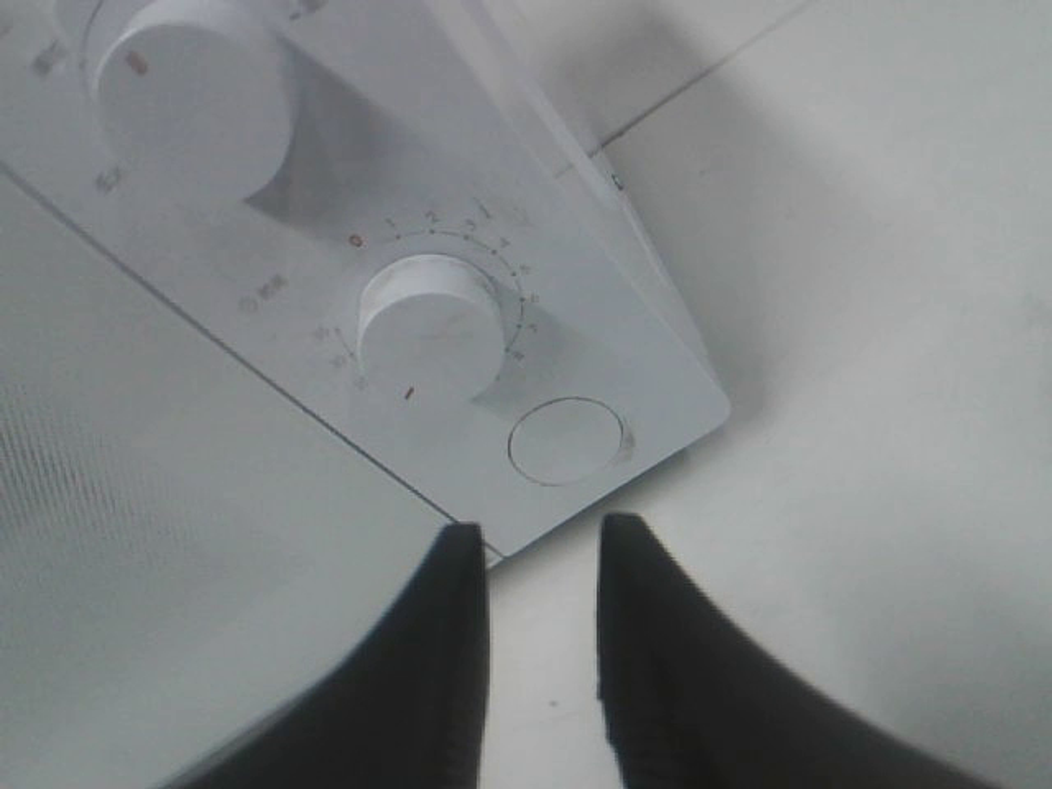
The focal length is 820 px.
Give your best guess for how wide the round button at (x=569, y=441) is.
0.035 m

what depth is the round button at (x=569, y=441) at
0.247 m

